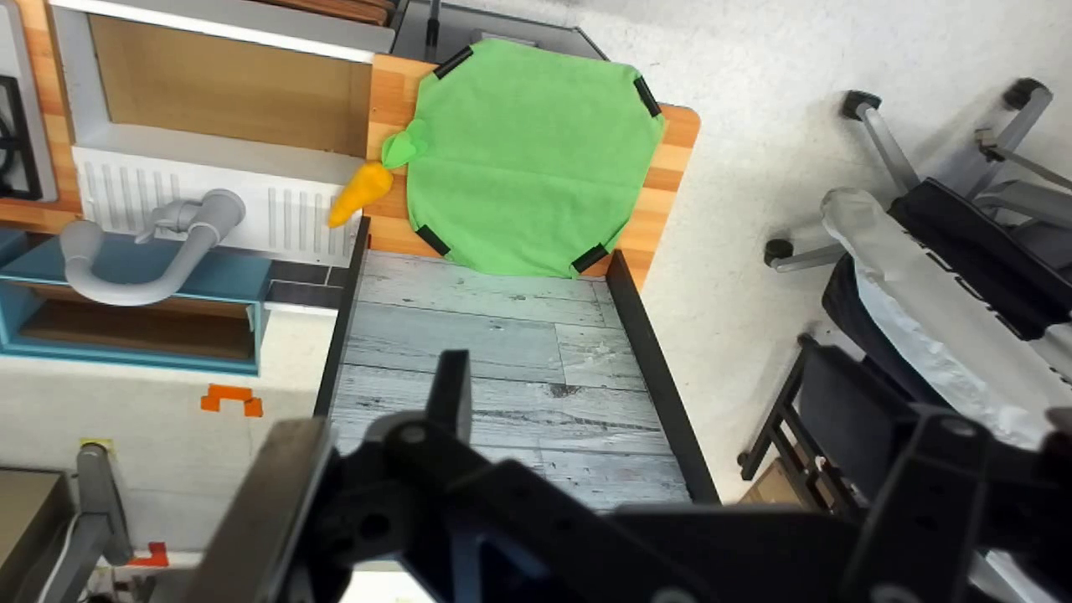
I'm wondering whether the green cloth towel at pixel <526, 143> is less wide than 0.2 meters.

No

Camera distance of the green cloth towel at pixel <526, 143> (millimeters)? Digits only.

749

